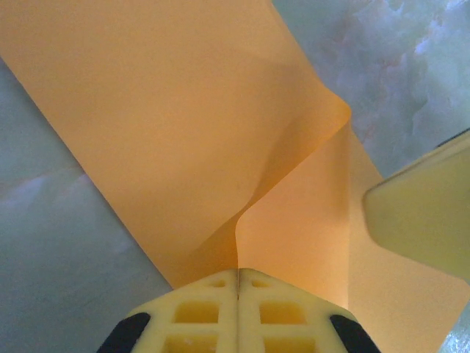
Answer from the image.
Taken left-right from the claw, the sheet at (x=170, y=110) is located 2.4 cm left.
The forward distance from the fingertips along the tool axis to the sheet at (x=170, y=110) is 2.7 cm.
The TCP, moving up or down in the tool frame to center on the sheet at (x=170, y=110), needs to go 4.4 cm up.
